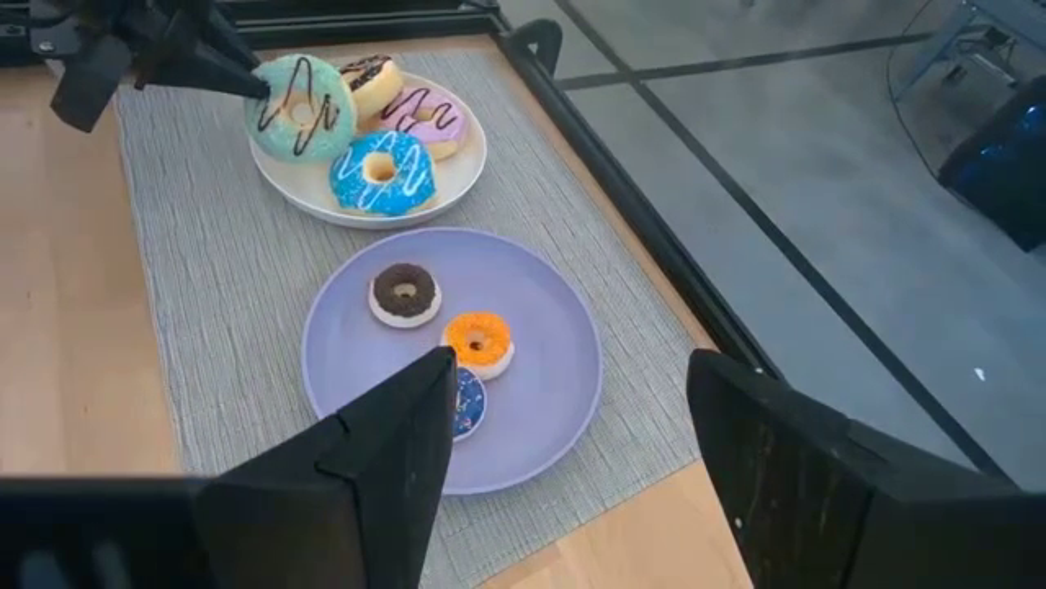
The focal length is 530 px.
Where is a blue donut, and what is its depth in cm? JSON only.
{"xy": [383, 182], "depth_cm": 41.1}
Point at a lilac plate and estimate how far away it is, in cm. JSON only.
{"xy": [496, 278], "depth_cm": 41.5}
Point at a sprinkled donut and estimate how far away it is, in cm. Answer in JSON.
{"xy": [422, 113], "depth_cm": 47.3}
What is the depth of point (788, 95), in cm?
256.5
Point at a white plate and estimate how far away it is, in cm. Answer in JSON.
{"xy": [299, 180], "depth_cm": 42.2}
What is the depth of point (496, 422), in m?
0.35
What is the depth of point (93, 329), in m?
0.34
